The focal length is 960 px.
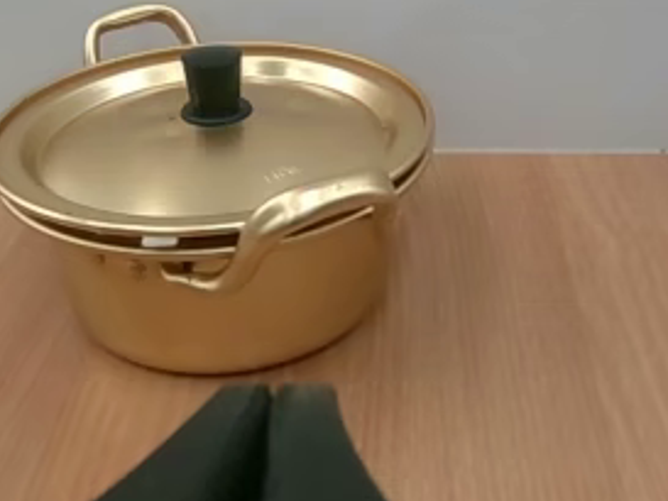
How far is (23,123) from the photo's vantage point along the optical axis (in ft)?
1.23

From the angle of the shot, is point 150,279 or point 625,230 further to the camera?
point 625,230

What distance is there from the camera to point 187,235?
0.986ft

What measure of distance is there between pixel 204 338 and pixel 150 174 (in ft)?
0.20

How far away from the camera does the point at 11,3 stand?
0.48 metres

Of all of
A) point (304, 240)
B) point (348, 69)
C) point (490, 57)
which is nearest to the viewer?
point (304, 240)

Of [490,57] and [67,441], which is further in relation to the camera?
[490,57]

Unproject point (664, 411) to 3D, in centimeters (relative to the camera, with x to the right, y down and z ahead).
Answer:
(11.4, 5.6, 32.9)

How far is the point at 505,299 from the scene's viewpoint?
1.274 ft

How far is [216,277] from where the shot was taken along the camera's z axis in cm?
31.5

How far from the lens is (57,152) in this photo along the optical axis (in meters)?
0.36

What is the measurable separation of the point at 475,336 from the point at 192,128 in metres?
0.14

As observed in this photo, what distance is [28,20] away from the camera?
1.579 feet

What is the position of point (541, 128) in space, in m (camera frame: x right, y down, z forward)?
(0.108, -0.064, 0.489)

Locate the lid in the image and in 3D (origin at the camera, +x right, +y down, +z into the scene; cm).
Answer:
(204, 128), at (-4.8, -4.6, 35.6)

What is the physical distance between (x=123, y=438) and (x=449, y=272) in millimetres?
152

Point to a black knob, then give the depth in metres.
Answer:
(214,81), 0.354 metres

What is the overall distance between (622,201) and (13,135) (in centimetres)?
27.3

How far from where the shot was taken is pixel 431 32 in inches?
18.31
